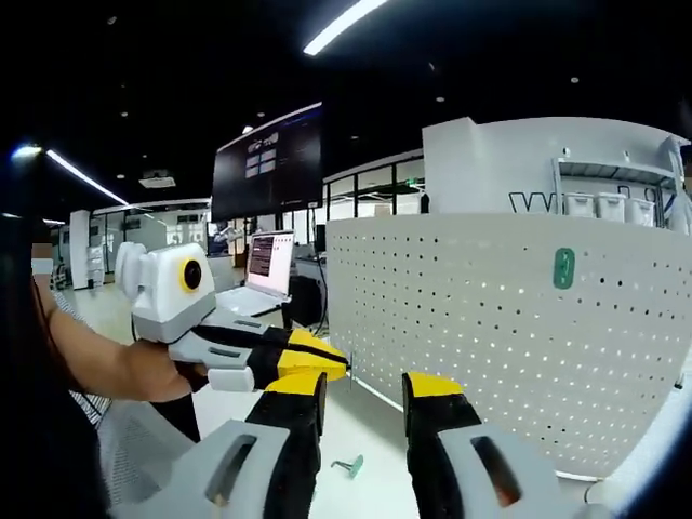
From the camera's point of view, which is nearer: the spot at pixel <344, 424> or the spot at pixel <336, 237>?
spot at pixel <344, 424>
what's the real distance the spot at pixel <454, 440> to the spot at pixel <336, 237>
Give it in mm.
473
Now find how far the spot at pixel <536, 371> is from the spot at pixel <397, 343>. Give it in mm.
244
